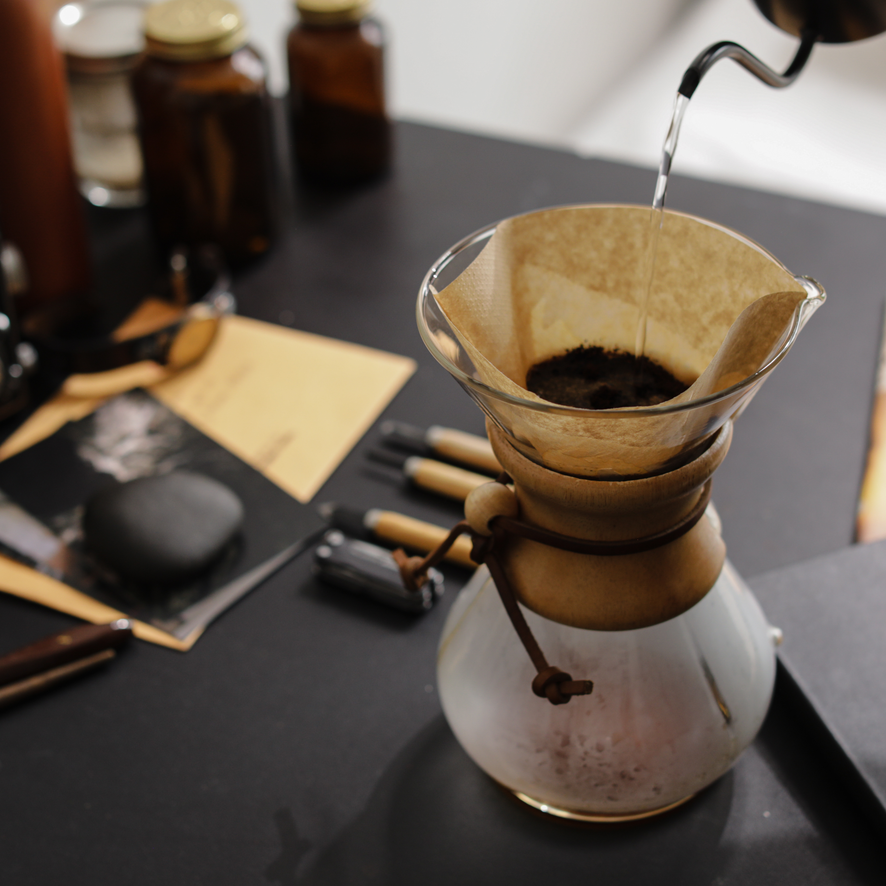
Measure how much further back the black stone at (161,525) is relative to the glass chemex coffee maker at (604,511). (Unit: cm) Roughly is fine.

15 cm

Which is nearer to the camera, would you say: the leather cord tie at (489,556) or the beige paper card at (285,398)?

The leather cord tie

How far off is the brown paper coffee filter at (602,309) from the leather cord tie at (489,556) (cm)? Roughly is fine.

10 cm

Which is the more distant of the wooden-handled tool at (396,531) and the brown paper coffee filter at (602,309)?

The wooden-handled tool

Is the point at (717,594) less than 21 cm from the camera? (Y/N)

N

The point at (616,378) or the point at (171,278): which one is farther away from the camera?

The point at (171,278)

